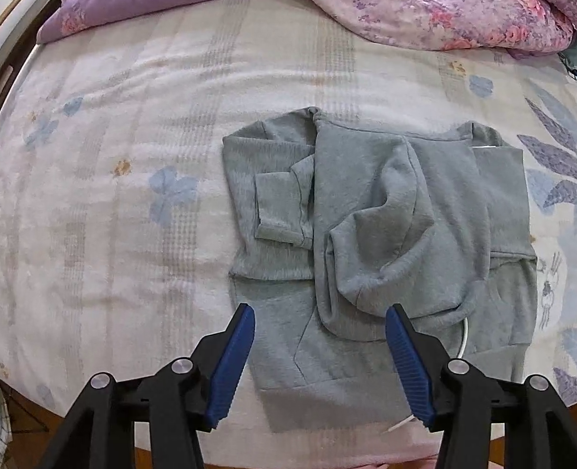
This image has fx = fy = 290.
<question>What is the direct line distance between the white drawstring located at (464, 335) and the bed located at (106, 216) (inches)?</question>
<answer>roughly 23 in</answer>
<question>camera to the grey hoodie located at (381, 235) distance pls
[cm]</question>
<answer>About 37 cm from the camera.</answer>
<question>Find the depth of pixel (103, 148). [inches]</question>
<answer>Approximately 17 in.</answer>
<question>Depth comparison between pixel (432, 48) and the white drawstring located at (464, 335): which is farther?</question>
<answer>It's pixel (432, 48).</answer>
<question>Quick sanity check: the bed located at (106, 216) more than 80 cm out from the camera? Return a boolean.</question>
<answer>false</answer>
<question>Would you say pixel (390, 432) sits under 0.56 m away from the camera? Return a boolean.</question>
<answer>true</answer>
